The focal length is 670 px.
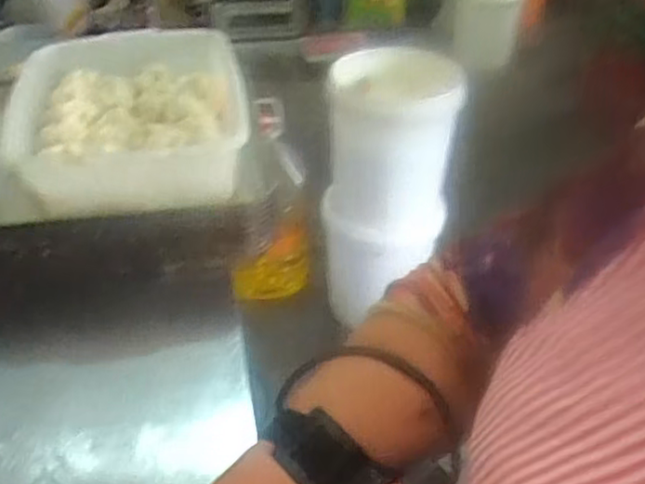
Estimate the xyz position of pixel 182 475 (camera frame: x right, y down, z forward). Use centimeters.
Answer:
(-15.2, 25.3, 71.6)

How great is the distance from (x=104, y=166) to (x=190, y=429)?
29.7cm

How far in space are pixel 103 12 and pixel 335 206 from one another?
53.27 inches

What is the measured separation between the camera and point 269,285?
1.95 metres

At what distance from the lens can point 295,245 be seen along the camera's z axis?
6.209 ft

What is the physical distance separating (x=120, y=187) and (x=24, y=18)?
6.335 ft

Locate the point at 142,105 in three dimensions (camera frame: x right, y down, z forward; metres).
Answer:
(-0.234, -0.177, 0.875)

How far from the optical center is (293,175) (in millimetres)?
1795

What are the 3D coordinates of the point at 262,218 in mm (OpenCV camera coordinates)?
(-70, -27, 785)

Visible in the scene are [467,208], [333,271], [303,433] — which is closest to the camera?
[303,433]

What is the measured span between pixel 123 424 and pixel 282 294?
1285 millimetres

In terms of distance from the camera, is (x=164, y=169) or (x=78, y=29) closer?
(x=164, y=169)

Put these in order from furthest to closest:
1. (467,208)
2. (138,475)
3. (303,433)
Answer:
(467,208)
(138,475)
(303,433)

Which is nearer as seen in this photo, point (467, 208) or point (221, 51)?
point (221, 51)

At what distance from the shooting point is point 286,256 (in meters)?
1.90

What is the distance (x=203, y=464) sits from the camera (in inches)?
28.34

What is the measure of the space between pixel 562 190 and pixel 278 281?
1.65 m

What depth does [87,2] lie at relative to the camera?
8.139 ft

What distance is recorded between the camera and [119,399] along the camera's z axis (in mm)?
702

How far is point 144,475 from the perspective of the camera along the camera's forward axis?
713mm

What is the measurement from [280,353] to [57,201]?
1.40m

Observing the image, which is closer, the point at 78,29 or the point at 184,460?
the point at 184,460

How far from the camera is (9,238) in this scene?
2.343 feet
